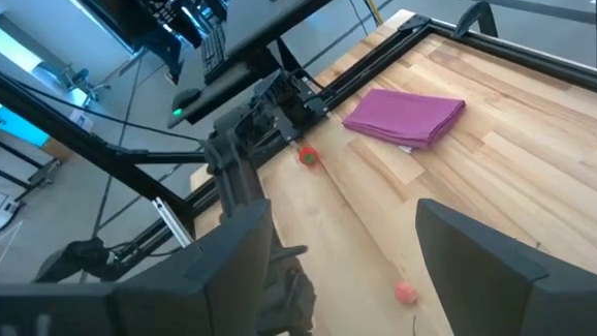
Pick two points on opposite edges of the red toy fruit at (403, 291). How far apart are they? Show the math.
Real size ~ 3.0 cm
Endpoints: (396, 284), (413, 302)
Size in the image = sqrt((413 - 396)**2 + (302 - 284)**2) = 25 px
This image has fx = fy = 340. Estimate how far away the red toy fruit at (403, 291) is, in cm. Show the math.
Depth = focal length * real size / size in the image = 340 * 3.0 / 25 = 40.8 cm
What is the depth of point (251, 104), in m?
0.465
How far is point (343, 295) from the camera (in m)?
0.489
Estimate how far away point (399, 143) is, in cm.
60.6
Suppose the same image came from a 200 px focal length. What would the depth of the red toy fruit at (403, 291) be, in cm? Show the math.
Depth = focal length * real size / size in the image = 200 * 3.0 / 25 = 24.0 cm
